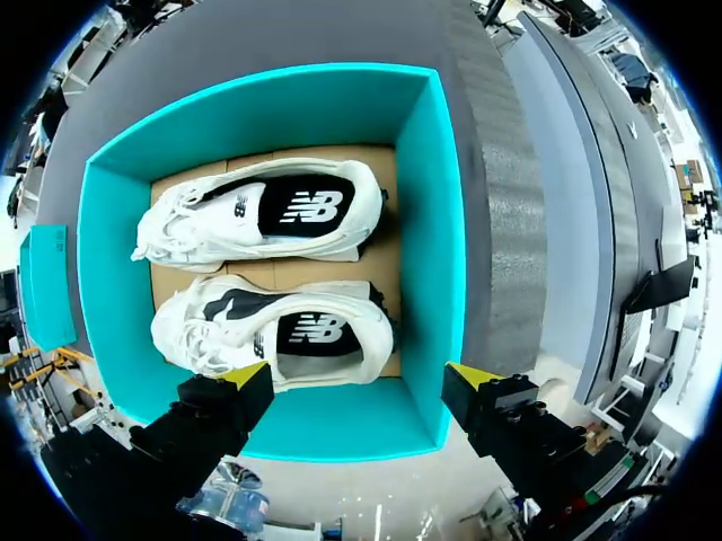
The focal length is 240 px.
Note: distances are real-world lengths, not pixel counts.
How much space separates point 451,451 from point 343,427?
0.57m

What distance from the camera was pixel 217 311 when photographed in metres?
0.19

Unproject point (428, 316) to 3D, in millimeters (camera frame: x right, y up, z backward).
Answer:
(56, -32, -186)

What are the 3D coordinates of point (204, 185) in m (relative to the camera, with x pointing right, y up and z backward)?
(-0.129, 0.076, -0.159)

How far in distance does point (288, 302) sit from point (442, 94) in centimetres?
19.4

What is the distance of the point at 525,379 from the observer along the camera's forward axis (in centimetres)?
6.9

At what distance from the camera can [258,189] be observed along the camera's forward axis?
6.81 inches

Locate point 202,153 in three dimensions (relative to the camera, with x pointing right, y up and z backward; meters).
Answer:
(-0.186, 0.146, -0.211)

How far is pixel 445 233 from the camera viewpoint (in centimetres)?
14.6

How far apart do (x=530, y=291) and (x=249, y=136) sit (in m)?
0.42

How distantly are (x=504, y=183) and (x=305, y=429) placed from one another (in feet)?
1.27

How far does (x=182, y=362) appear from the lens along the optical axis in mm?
190

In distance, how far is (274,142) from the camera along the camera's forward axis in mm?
225

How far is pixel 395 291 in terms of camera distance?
272 mm

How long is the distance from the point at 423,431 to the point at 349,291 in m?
0.15

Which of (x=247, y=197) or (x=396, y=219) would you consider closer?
(x=247, y=197)

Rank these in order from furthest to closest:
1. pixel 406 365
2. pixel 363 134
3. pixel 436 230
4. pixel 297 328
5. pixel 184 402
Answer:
pixel 406 365, pixel 363 134, pixel 297 328, pixel 436 230, pixel 184 402

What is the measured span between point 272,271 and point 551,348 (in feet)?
2.59

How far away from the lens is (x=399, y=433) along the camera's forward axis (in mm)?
174

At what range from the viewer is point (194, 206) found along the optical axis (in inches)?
6.63

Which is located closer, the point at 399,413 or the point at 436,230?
the point at 436,230

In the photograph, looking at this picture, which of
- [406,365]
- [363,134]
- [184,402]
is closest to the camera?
[184,402]

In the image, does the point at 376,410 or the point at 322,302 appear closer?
the point at 322,302
